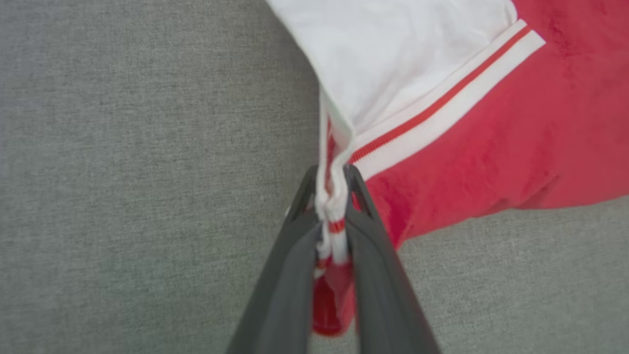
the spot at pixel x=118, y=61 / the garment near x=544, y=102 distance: 21.0 cm
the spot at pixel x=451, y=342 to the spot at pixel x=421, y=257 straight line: 4.4 cm
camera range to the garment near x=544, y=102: 15.0 cm
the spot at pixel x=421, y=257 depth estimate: 14.6 cm
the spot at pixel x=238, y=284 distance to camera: 13.2 cm
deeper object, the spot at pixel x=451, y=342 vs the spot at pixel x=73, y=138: the spot at pixel x=451, y=342
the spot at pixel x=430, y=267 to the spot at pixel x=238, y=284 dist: 8.9 cm
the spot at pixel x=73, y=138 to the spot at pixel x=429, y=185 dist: 15.4 cm
